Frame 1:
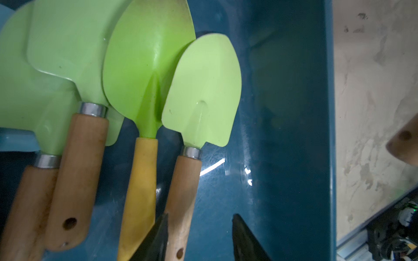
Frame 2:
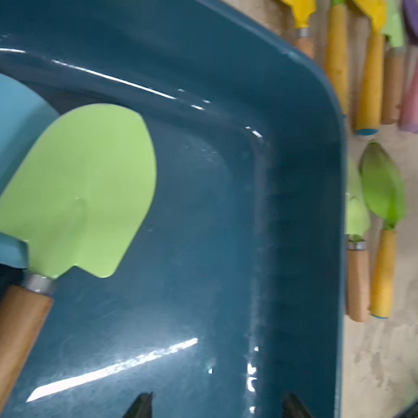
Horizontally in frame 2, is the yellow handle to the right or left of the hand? Right
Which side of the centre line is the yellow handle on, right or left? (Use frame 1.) Left
